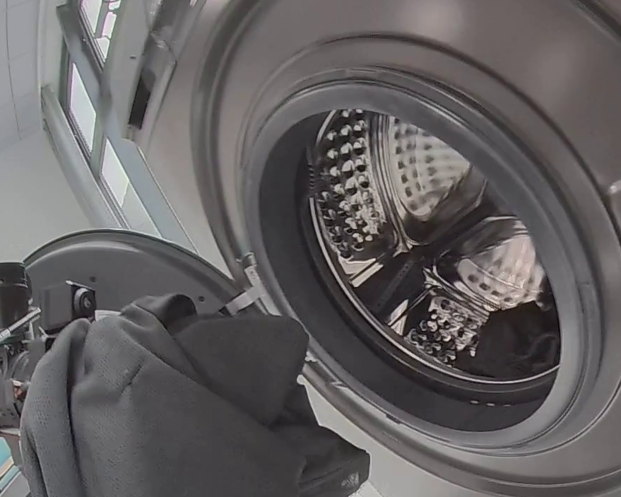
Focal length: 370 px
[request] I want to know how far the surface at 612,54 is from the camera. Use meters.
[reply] 0.099m, roughly.
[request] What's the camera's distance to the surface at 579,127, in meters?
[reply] It's roughly 0.123m from the lens.
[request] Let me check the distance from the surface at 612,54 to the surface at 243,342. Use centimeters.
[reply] Roughly 21.6cm in a straight line.
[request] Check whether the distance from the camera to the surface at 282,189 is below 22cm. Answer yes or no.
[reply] no
